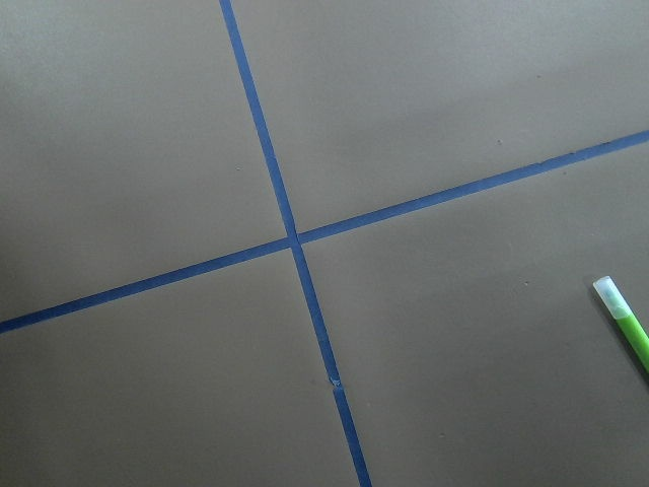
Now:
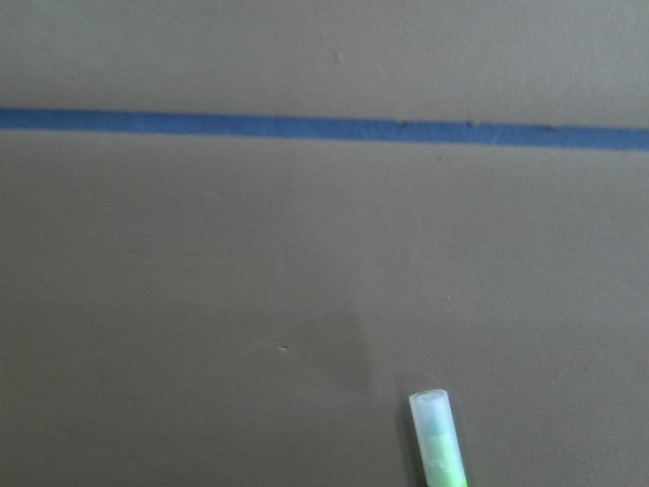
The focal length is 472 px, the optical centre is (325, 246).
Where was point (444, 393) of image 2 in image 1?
[608, 276]
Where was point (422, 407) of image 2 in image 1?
[600, 285]
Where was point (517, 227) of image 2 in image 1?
[611, 192]
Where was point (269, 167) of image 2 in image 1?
[488, 203]
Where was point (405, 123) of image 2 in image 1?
[542, 162]
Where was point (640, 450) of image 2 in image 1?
out of view
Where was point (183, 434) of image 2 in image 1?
[495, 338]
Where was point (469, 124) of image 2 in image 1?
[571, 153]
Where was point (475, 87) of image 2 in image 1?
[568, 135]
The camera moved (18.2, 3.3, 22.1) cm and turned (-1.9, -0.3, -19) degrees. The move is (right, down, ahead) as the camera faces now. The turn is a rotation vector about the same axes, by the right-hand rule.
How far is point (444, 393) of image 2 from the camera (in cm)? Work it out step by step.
Match in image 1: (608, 276)
Lens distortion: small
With the camera's turn undone = (608, 276) rotated by (1.9, 0.3, 19) degrees = (587, 351)
Shift in x = 587 - 444 = 143 px
Pixels from centre = 587 - 325 = 262 px
Depth = (focal length × move right - pixels from centre × move ahead) / shift = (472 × 18.2 - 262 × 22.1) / 143 = (8590.4 - 5790.2) / 143 = 2800.2 / 143 = 19.6 cm
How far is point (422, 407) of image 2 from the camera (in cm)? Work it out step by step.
Match in image 1: (600, 285)
Lens distortion: small
With the camera's turn undone = (600, 285) rotated by (1.9, 0.3, 19) degrees = (577, 357)
Shift in x = 577 - 422 = 155 px
Pixels from centre = 577 - 325 = 252 px
Depth = (focal length × move right - pixels from centre × move ahead) / shift = (472 × 18.2 - 252 × 22.1) / 155 = (8590.4 - 5569.2) / 155 = 3021.2 / 155 = 19.5 cm
